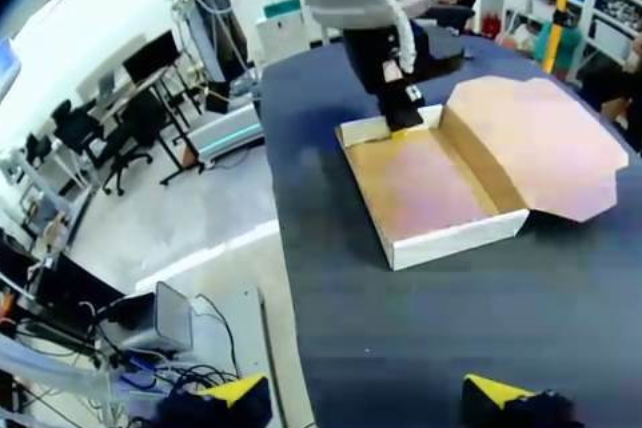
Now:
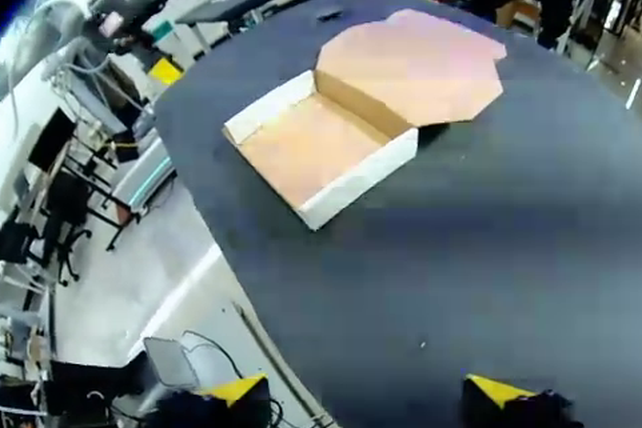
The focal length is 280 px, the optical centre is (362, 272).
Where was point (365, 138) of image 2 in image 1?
[472, 197]
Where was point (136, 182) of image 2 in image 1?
[215, 134]
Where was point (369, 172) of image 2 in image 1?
[468, 236]
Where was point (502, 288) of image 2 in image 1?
hidden
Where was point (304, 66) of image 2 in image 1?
[436, 97]
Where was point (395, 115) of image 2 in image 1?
[512, 187]
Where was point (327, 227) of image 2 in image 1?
[406, 272]
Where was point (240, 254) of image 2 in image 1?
[306, 259]
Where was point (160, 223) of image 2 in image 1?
[221, 183]
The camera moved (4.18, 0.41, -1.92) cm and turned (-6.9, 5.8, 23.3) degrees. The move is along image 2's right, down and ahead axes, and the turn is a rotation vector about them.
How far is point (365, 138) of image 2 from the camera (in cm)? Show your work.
In image 1: (472, 197)
Lens distortion: too large to triangulate
Depth by eye ≈ 30.6 cm
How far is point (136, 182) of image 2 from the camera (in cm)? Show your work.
In image 1: (215, 134)
Lens distortion: too large to triangulate
Depth by eye ≈ 118.9 cm
